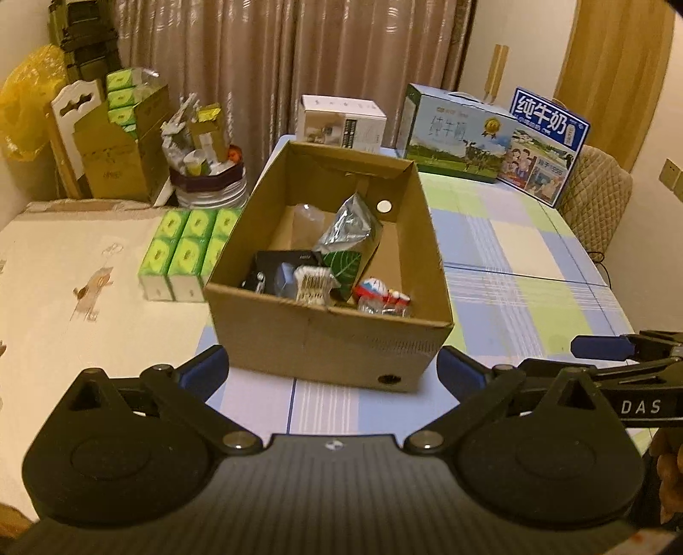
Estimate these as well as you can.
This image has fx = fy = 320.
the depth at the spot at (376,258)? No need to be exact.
50 centimeters.
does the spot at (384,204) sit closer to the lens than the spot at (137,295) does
Yes.
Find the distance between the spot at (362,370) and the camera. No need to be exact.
31 centimeters.
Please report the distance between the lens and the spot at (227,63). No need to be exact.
132 centimeters.
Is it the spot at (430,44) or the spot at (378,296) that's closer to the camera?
The spot at (378,296).
